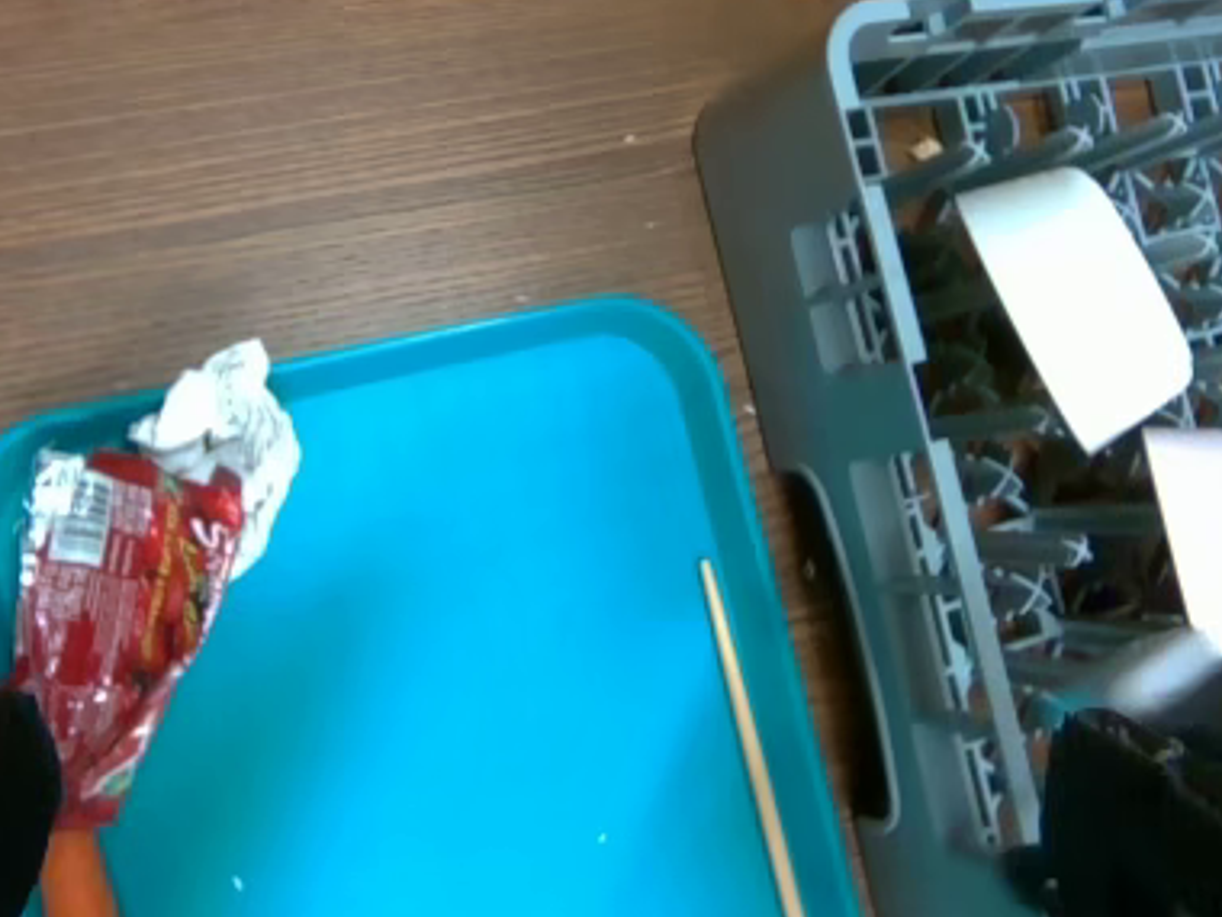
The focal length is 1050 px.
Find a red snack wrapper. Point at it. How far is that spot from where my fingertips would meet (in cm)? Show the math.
Where the fingertips would meet: pixel (544, 749), depth: about 9.5 cm
Red snack wrapper: pixel (133, 535), depth: about 35.4 cm
Ahead = object depth - fingertip depth = 35.4 - 9.5 = 25.9 cm
Right of the fingertips: about -14.2 cm
Down from the fingertips: about 1.9 cm
Distance = sqrt(ahead^2 + right^2 + down^2) = sqrt(25.9^2 + (-14.2)^2 + 1.9^2) = 29.6 cm
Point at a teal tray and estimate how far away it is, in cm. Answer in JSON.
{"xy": [445, 780], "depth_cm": 40.4}
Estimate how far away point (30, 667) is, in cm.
34.5
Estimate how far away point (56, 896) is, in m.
0.34
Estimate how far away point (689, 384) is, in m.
0.45
